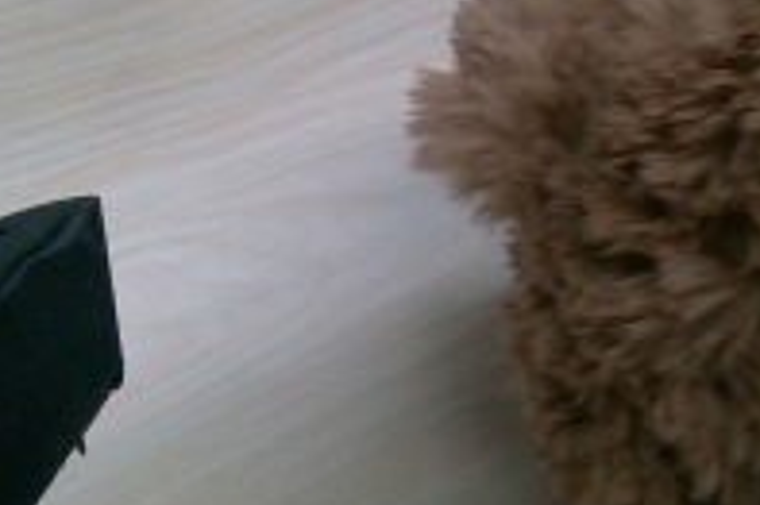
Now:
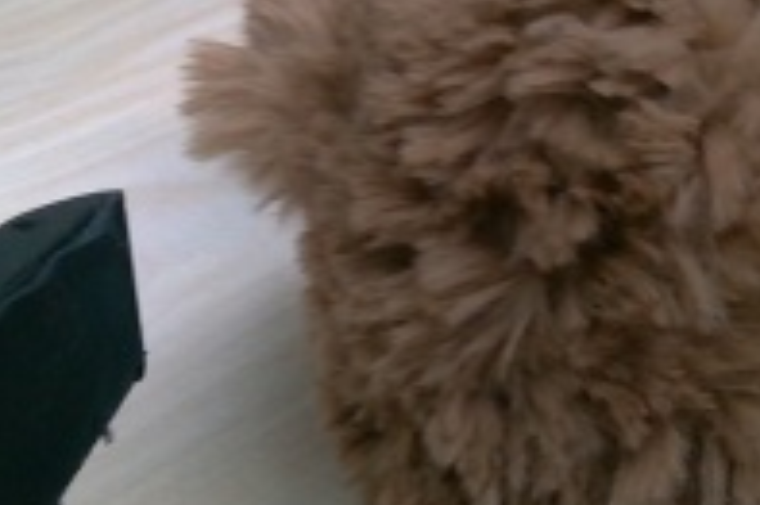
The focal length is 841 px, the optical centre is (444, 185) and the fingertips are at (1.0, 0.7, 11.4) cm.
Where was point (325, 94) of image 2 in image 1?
[545, 121]
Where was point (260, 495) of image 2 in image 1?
[435, 477]
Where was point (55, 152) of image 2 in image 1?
[245, 161]
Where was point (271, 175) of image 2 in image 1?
[488, 189]
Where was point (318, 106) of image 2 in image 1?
[538, 131]
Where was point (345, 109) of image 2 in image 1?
[567, 135]
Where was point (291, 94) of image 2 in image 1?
[516, 120]
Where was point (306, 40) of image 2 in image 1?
[528, 73]
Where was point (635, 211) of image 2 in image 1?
out of view
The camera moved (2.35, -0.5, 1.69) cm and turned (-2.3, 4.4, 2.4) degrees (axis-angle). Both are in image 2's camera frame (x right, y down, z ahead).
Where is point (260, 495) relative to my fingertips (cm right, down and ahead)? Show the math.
Match in image 1: (435, 477)
Lens distortion: small
Corrected for the turn = (435, 477) rotated by (2.3, -4.4, -2.4) degrees = (382, 442)
Parallax in x = 382 − 260 = 122 px
Pixels from centre = 382 − 444 = -62 px
Depth = (focal length × move right − pixels from centre × move ahead) ÷ parallax = (841 × 2.35 − (-62) × 1.69) ÷ 122 = (1976.35 − (-104.78)) ÷ 122 = 2081.13 ÷ 122 = 17.1 cm
Right of the camera = (x − centre x) × depth ÷ focal length = (260 − 444) × 17.1 ÷ 841 = -3.7 cm
Down from the camera = (y − centre y) × depth ÷ focal length = (495 − 185) × 17.1 ÷ 841 = 6.3 cm
Offset = (right, down, depth) − fingertips = (-3.7, 6.3, 17.1) − (1.0, 0.7, 11.4) = (-4.7, 5.6, 5.7) cm
Between the fingers? no
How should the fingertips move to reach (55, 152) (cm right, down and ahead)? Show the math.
Match in image 1: (245, 161)
Lens distortion: small
Corrected for the turn = (245, 161) rotated by (2.3, -4.4, -2.4) degrees = (173, 136)
Parallax in x = 173 − 55 = 118 px
Pixels from centre = 173 − 444 = -271 px
Depth = (focal length × move right − pixels from centre × move ahead) ÷ parallax = (841 × 2.35 − (-271) × 1.69) ÷ 118 = (1976.35 − (-457.99)) ÷ 118 = 2434.34 ÷ 118 = 20.6 cm
Right of the camera = (x − centre x) × depth ÷ focal length = (55 − 444) × 20.6 ÷ 841 = -9.5 cm
Down from the camera = (y − centre y) × depth ÷ focal length = (152 − 185) × 20.6 ÷ 841 = -0.8 cm
Offset = (right, down, depth) − fingertips = (-9.5, -0.8, 20.6) − (1.0, 0.7, 11.4) = (-10.5, -1.5, 9.2) cm
Between the fingers? no
